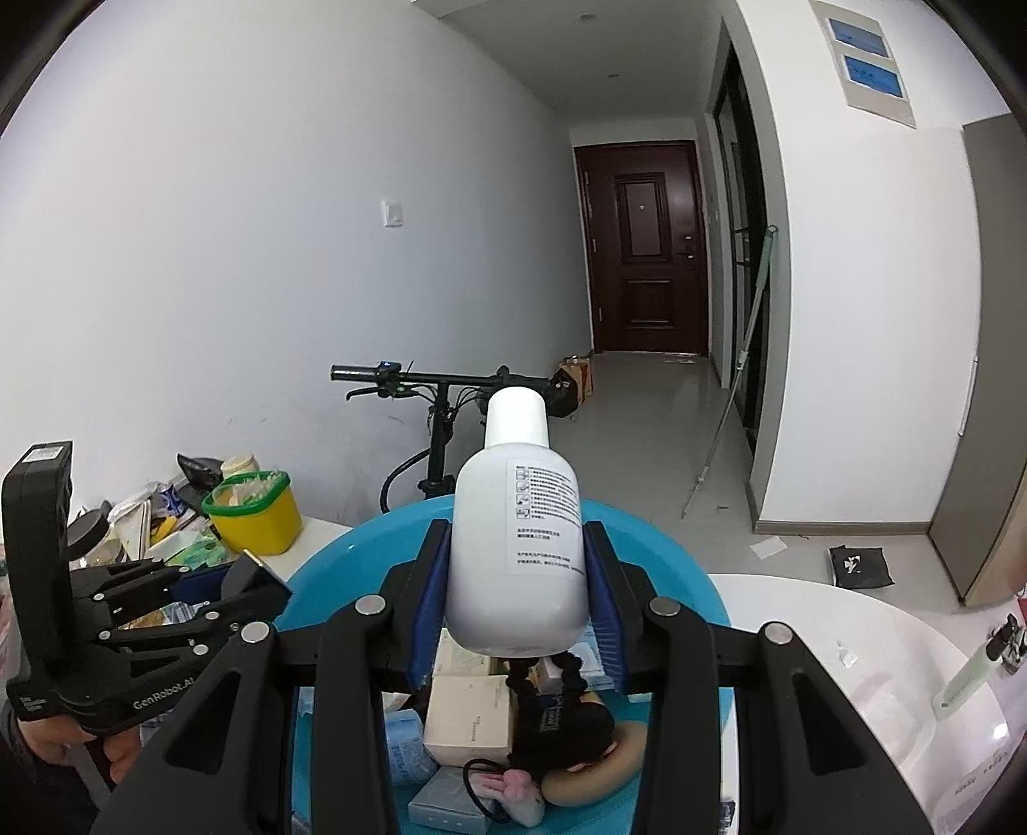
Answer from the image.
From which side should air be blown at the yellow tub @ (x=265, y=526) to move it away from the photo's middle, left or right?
right

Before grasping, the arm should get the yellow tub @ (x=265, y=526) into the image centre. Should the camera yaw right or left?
left

